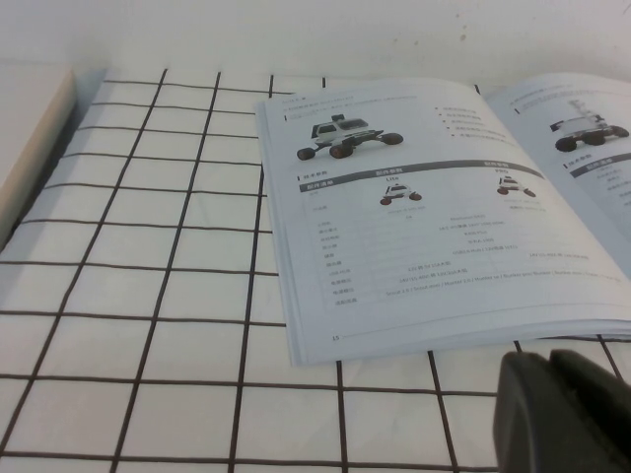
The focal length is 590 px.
[request] Camera-to-spot at pixel (x=341, y=264) range?
A: 34.2 centimeters B: 19.5 centimeters
[reply] A: 34.2 centimeters
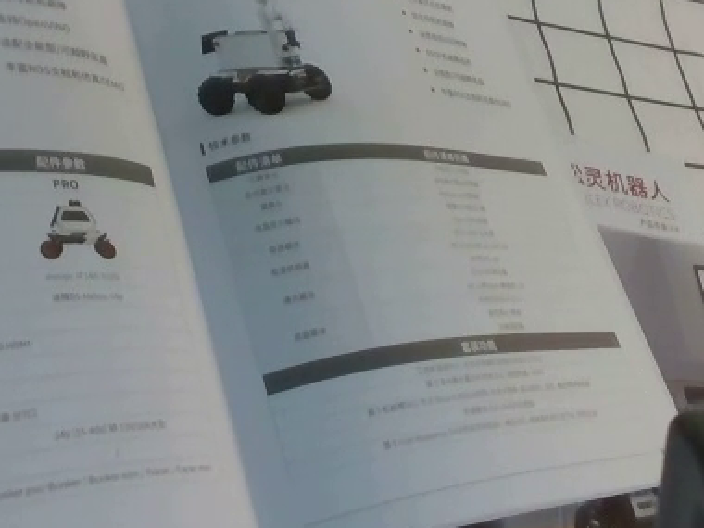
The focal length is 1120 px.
[request] Camera-to-spot at pixel (x=184, y=458) range?
A: 17.2 centimeters B: 7.9 centimeters C: 37.2 centimeters
[reply] C: 37.2 centimeters
